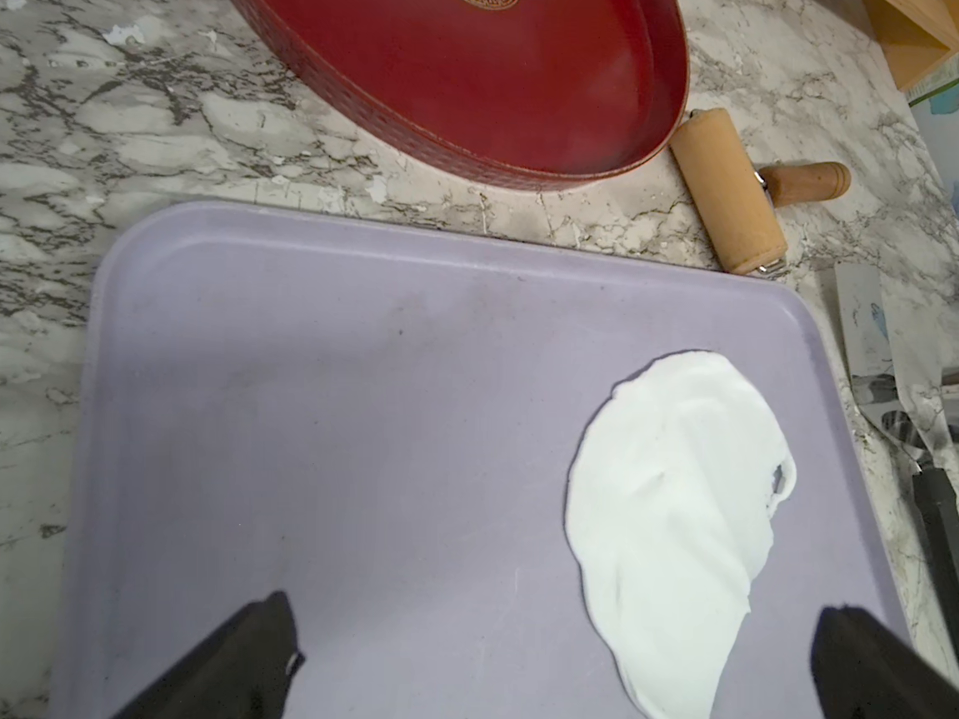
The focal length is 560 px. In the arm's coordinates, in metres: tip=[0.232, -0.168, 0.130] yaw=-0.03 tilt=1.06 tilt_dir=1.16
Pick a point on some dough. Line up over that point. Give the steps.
Dough: pixel (680, 482)
Spot straight below the gripper: (355, 627)
Offset right in the picture ≈ 0.149 m
Offset up in the picture ≈ 0.059 m
Picture right, in the arm's axes = (cos(yaw), sin(yaw)) = (cos(-0.03), sin(-0.03)) = (1.000, -0.030)
Picture up, in the arm's axes = (-sin(yaw), cos(yaw)) = (0.030, 1.000)
Move = offset right · picture right + offset up · picture up = 0.149 · (1.000, -0.030) + 0.059 · (0.030, 1.000) = (0.151, 0.055) m
Target = tip + move = (0.232, -0.168) + (0.151, 0.055) = (0.383, -0.113) m
Length of the move = √(0.151² + 0.055²) = 0.161 m
Already lined up (within 0.02 m)? 0.161 ≥ 0.02, so no
